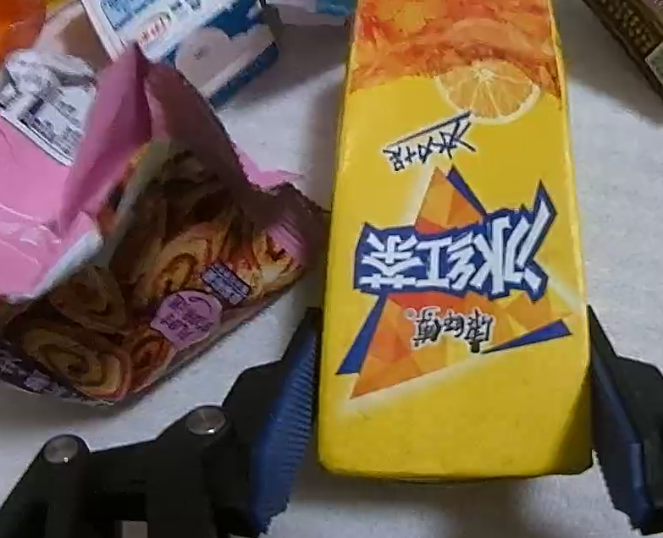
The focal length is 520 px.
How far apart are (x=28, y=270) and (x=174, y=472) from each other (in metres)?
0.047

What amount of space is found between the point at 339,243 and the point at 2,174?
86 mm

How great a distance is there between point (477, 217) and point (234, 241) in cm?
6.3

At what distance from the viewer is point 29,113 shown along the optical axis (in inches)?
4.76

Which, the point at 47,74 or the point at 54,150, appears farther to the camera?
the point at 47,74

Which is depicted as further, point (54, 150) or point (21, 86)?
point (21, 86)

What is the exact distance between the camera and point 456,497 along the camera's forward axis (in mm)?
127

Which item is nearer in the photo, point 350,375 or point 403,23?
point 350,375

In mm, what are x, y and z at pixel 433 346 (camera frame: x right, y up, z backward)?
(20, -16, -101)

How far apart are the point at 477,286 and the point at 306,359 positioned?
3.8 centimetres

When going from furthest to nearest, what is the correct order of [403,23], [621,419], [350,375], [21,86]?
[21,86] > [403,23] > [350,375] > [621,419]

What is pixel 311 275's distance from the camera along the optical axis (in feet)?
0.503

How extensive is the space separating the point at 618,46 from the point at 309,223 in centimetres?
12.2

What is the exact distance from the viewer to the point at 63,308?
123 mm

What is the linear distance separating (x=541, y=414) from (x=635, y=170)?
0.089 metres

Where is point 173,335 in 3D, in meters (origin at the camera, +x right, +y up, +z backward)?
(-0.044, -0.019, -0.139)

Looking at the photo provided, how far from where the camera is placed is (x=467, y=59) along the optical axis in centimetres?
11.8

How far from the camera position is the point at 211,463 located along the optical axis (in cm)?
7.9

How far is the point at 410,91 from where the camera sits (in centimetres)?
11.9

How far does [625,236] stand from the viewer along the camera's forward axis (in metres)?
0.133

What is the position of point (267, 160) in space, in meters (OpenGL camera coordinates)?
(-0.022, 0.035, -0.167)

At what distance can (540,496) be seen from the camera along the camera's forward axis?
4.78 inches

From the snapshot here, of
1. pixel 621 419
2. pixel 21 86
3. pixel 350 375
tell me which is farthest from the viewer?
pixel 21 86
